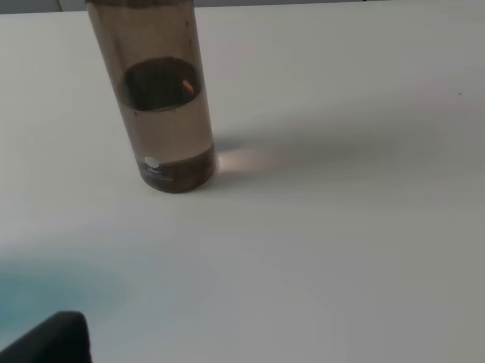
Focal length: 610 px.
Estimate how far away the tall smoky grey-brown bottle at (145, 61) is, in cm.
38.7
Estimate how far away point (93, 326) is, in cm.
40.1
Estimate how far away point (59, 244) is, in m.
0.443
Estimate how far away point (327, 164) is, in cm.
49.9
